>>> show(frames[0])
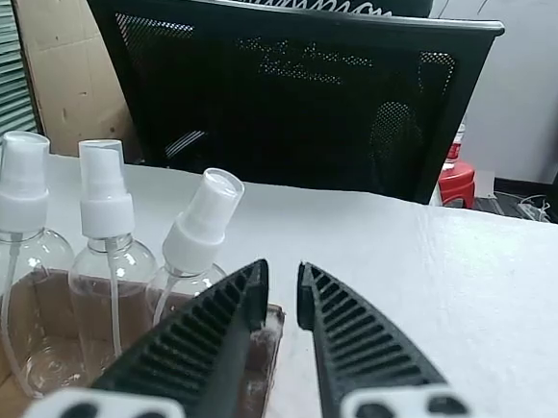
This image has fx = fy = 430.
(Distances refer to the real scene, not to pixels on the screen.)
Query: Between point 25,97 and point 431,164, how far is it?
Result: Estimated: 94.5 centimetres.
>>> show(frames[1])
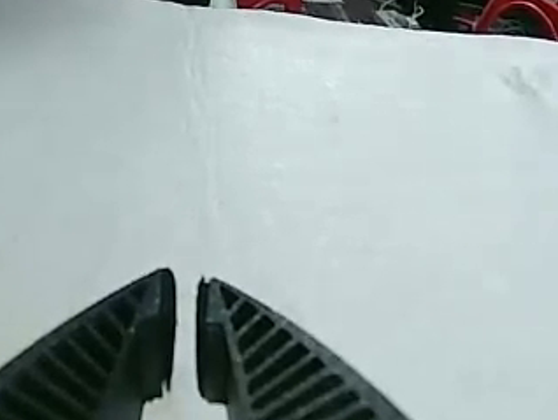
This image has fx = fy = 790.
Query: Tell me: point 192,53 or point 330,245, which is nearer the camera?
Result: Going with point 330,245.
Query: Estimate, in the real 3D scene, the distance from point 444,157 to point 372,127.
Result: Looks like 3.7 centimetres.
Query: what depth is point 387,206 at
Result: Depth: 34.7 centimetres.
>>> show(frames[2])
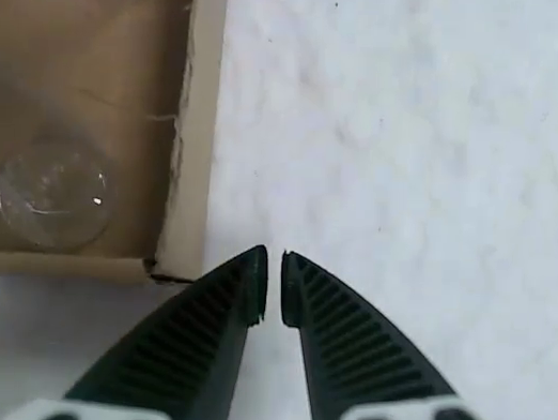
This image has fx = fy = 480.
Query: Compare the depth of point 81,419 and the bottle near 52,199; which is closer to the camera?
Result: point 81,419
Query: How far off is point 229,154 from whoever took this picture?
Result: It's 16.6 centimetres away.
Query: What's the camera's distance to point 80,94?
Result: 17.4 centimetres from the camera.
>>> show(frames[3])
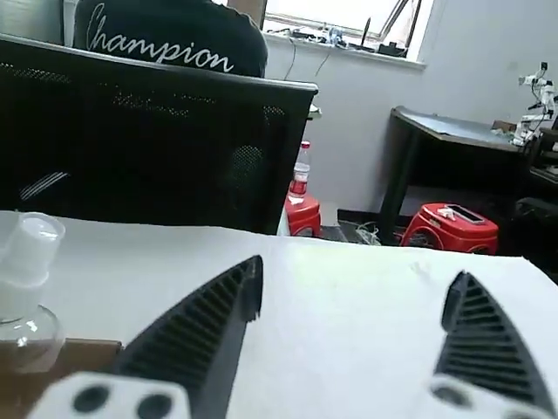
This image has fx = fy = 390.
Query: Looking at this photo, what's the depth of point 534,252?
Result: Its depth is about 162.2 centimetres.
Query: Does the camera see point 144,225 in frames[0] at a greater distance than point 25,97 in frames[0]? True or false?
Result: false
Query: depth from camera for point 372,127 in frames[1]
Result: 39.3 centimetres.
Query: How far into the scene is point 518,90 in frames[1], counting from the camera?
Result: Point 518,90 in frames[1] sits about 45.6 centimetres away.
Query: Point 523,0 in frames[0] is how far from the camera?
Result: Somewhere near 173.6 centimetres.
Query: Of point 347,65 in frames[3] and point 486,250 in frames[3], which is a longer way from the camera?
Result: It's point 347,65 in frames[3].
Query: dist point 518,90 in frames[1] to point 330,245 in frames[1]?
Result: About 19.6 centimetres, straight-line.
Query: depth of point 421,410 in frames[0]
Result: 7.4 centimetres from the camera.
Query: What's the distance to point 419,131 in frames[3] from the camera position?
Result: It's about 198.4 centimetres away.
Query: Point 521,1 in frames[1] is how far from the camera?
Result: Close to 154.6 centimetres.
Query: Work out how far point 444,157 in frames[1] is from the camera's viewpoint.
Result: About 38.7 centimetres from the camera.
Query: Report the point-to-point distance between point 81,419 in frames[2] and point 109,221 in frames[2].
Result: I get 9.3 centimetres.
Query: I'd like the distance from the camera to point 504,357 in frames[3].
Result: Roughly 9.2 centimetres.
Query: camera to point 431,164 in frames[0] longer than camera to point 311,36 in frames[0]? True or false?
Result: true
